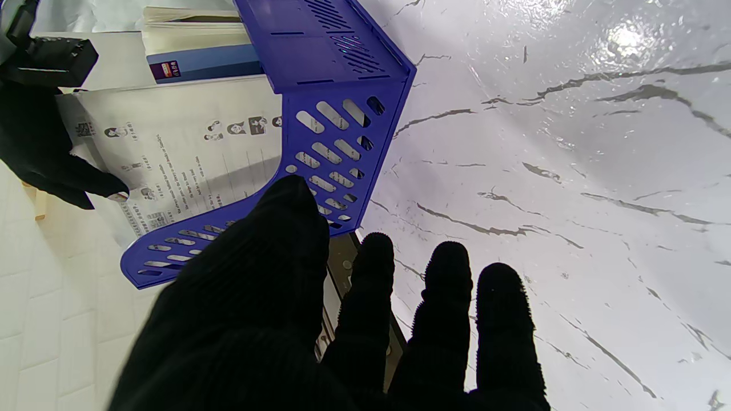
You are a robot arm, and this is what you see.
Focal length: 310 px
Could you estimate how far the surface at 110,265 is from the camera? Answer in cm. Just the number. 56.3
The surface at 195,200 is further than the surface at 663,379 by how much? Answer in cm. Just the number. 18.9
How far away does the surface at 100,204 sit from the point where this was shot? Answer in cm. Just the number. 30.7
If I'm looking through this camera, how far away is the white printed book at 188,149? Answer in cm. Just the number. 30.9
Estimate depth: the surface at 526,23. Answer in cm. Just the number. 17.8
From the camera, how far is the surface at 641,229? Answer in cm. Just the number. 15.1
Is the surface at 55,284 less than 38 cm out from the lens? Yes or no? No.
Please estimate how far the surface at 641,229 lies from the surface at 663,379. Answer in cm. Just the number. 7.9
